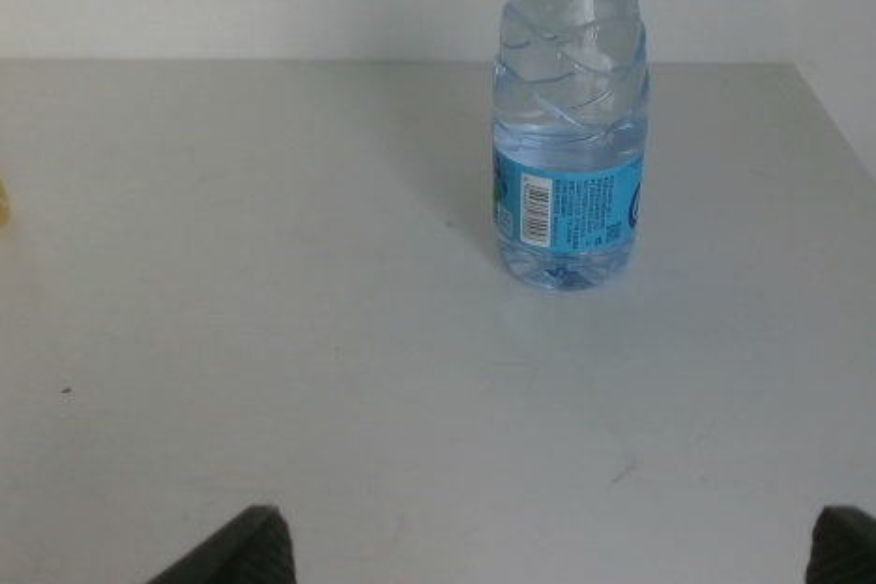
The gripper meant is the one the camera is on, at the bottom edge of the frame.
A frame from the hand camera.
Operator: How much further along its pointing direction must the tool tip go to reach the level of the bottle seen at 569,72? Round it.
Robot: That'd be 23 cm.
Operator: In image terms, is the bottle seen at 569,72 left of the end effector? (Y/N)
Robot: N
